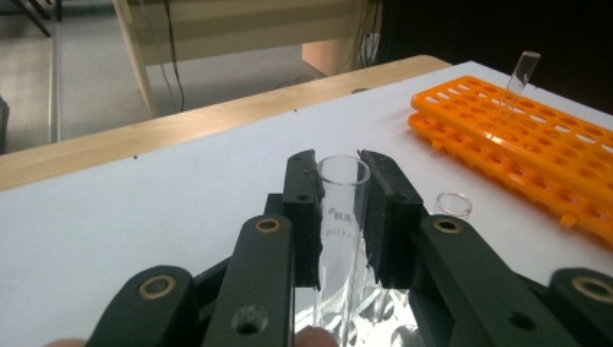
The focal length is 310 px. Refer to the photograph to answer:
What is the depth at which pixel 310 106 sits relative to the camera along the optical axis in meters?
0.432

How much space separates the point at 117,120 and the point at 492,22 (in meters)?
1.780

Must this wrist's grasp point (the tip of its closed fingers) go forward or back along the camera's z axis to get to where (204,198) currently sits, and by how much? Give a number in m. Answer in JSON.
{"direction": "forward", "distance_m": 0.177}

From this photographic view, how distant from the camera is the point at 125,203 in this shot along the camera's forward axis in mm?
279

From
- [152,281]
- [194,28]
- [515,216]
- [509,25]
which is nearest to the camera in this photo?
[152,281]

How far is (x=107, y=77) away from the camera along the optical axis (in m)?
2.074

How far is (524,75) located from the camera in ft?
0.983

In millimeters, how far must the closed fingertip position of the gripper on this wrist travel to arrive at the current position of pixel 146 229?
209

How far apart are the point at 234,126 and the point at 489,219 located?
314 millimetres

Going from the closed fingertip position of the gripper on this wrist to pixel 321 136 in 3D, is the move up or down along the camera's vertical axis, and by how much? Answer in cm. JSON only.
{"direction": "up", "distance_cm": 4.6}

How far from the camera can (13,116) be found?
5.422 ft

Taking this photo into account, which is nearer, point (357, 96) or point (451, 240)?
point (451, 240)

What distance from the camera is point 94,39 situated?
2613 mm

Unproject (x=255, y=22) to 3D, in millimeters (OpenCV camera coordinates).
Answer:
(-246, -725, 1501)

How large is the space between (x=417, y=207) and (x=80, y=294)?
239 millimetres

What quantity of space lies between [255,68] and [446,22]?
127.4 centimetres

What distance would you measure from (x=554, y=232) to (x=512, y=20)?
1.065 metres

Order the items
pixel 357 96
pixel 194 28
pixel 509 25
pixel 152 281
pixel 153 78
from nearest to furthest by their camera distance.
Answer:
1. pixel 152 281
2. pixel 357 96
3. pixel 509 25
4. pixel 194 28
5. pixel 153 78

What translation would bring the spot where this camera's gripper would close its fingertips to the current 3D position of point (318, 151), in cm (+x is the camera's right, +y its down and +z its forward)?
(0.4, -2.7, 24.2)

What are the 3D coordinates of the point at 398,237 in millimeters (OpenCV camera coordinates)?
(24, 17, 81)

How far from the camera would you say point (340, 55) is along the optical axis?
1.911 meters

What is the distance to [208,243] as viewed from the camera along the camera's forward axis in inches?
9.89

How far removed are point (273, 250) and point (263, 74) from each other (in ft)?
7.020

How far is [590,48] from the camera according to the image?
2.911 ft

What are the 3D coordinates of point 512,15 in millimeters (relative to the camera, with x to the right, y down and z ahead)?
(691, -531, 1043)

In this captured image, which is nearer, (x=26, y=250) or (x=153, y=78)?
(x=26, y=250)

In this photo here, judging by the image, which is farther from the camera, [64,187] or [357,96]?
[357,96]
